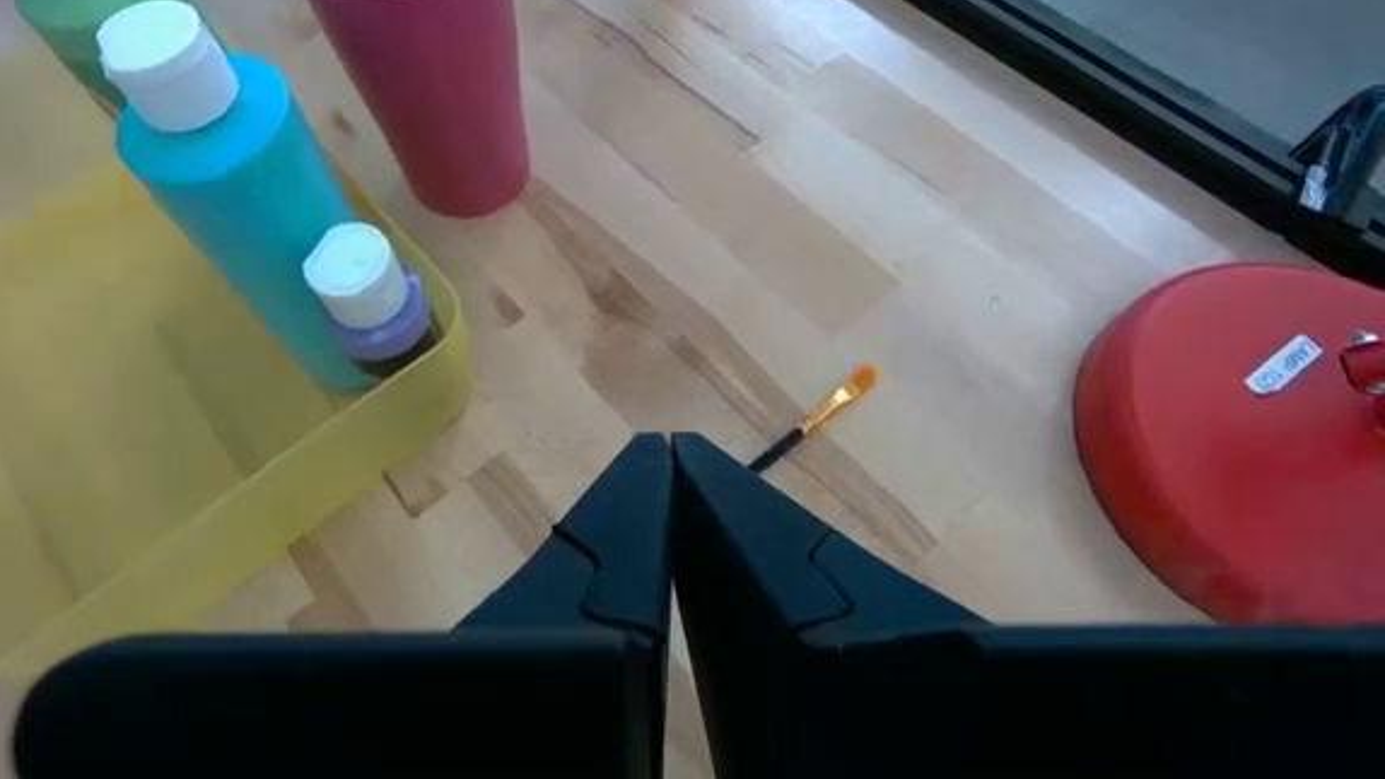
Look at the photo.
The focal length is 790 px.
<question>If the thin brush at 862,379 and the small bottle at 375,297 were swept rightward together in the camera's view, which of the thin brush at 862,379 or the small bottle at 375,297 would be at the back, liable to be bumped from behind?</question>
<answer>the small bottle</answer>
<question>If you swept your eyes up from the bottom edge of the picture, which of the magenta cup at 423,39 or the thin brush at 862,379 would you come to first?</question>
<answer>the thin brush</answer>
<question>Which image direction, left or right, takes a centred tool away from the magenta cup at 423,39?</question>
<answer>right</answer>
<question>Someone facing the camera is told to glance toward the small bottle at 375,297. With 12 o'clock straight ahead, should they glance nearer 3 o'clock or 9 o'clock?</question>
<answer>3 o'clock</answer>
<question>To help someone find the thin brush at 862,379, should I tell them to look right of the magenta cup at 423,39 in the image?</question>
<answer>yes</answer>
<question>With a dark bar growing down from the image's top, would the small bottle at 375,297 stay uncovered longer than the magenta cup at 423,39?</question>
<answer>yes</answer>
